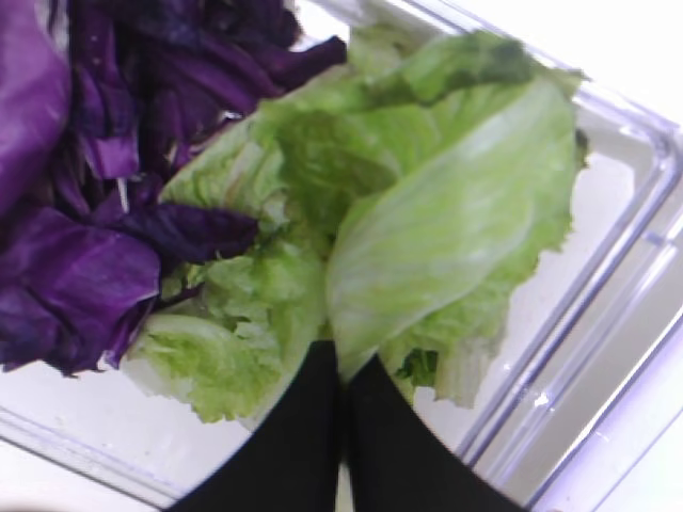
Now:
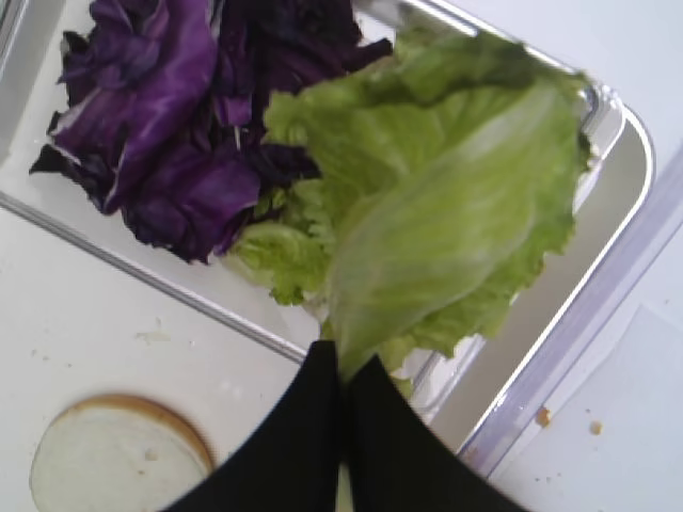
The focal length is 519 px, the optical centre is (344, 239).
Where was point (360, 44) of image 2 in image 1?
[297, 46]
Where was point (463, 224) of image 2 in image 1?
moved
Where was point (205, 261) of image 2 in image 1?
[95, 369]
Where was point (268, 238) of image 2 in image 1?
[181, 335]
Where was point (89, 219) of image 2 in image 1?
out of view
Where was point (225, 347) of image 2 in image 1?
[151, 452]
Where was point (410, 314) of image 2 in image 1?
moved
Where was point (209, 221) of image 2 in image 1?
[91, 318]
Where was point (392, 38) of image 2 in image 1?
[345, 36]
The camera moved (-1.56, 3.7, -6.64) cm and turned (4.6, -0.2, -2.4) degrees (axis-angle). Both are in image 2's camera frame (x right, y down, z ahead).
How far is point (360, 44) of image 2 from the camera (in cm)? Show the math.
In image 1: (297, 46)
Lens distortion: small
Corrected for the turn = (297, 46) rotated by (-4.6, 0.2, 2.4) degrees = (307, 90)
Shift in x = 307 - 360 = -53 px
Pixels from centre = 307 - 344 = -37 px
Depth = (focal length * move right - pixels from centre * move ahead) / shift = (519 * (-1.56) - (-37) * (-6.64)) / (-53) = (-809.64 - 245.68) / (-53) = -1055.32 / (-53) = 19.9 cm
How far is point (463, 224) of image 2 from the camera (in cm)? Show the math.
In image 1: it moved, so can't triangulate
Depth: about 9.2 cm
